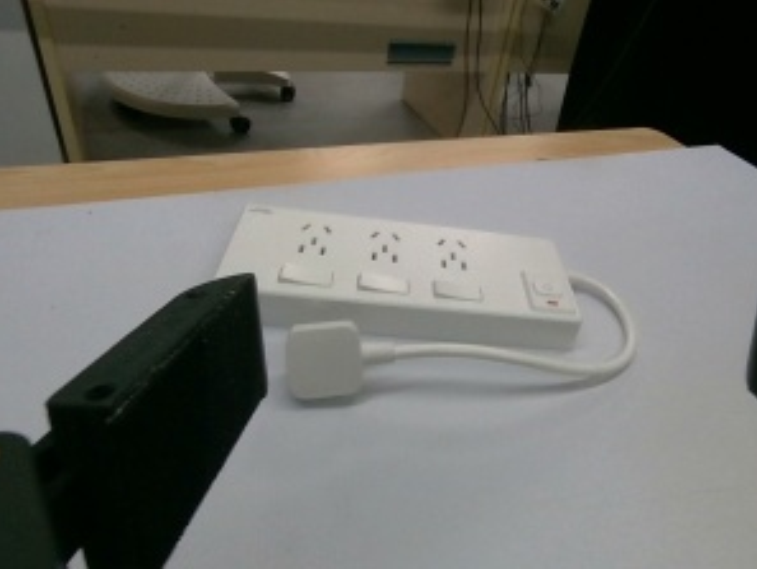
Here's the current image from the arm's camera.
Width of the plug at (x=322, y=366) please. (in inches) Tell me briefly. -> The breadth of the plug at (x=322, y=366) is about 1.4 in.
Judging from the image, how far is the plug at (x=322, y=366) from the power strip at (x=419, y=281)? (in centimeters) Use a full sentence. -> The plug at (x=322, y=366) and the power strip at (x=419, y=281) are 8.4 cm apart.
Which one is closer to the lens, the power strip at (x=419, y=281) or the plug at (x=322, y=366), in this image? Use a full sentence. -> Between the power strip at (x=419, y=281) and the plug at (x=322, y=366), the one that comes first in depth is the plug.
